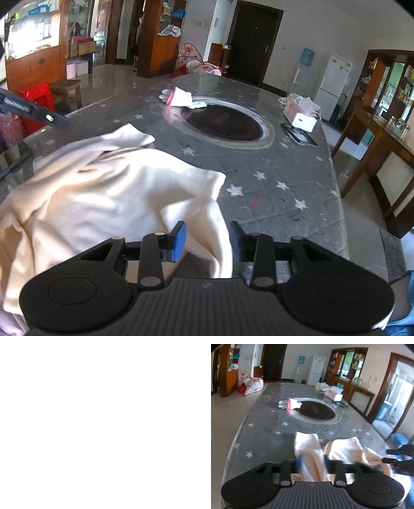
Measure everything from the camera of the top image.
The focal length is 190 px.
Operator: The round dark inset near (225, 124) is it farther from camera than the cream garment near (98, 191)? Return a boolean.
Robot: true
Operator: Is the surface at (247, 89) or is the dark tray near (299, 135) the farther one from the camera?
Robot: surface at (247, 89)
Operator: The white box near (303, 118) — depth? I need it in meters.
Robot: 0.573
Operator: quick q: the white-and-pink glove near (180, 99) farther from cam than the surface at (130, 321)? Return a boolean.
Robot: true
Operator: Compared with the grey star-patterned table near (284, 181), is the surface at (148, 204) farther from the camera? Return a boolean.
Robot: false
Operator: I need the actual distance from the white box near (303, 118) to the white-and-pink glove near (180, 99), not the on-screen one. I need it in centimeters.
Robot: 40.6
